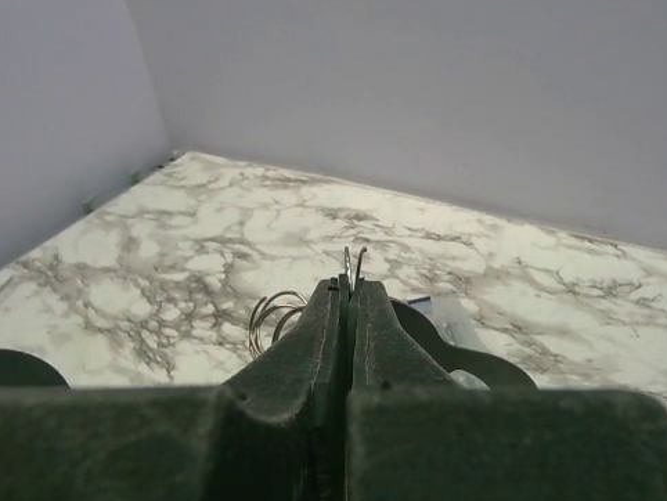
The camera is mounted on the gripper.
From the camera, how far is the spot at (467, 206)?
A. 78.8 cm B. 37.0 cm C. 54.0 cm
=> A.
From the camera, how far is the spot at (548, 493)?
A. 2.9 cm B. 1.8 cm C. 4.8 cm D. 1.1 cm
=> A.
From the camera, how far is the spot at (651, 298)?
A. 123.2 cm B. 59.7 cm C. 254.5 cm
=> B.
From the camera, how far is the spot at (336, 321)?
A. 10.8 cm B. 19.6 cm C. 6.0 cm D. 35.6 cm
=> A.
